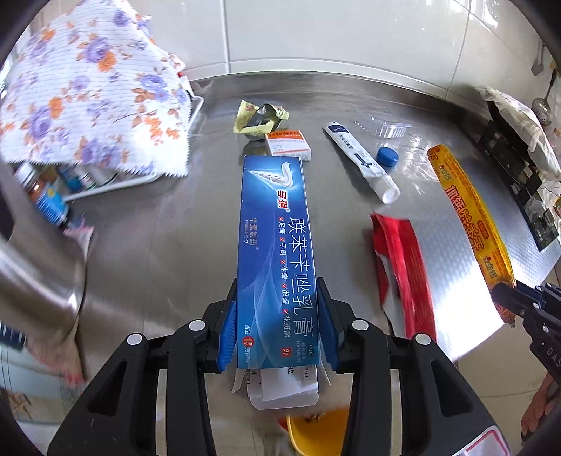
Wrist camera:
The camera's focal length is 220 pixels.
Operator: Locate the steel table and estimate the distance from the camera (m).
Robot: 158,246, 0.194 meters
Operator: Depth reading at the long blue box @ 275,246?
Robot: It's roughly 0.109 meters from the lens.
